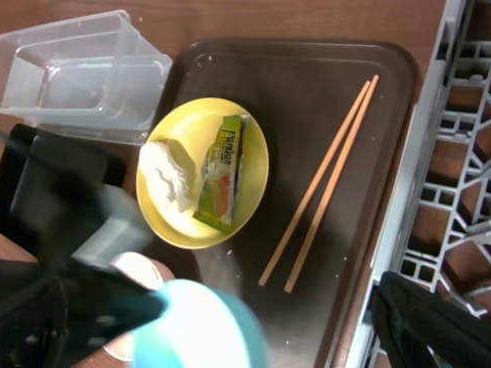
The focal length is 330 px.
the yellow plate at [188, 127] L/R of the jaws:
Left
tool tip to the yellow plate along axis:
0.36 m
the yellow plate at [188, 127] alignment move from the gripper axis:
Left 0.04 m and down 0.05 m
